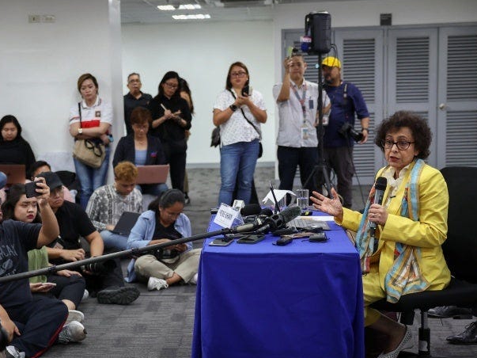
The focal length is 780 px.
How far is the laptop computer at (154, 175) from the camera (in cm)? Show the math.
Opposite edges: (136, 175), (169, 173)
Physical size ~ 29.3 cm
Apparent size = sqrt((169 - 136)**2 + (175 - 173)**2) = 33 px
Depth = focal length * physical size / apparent size = 780 * 29.3 / 33 = 692.5 cm
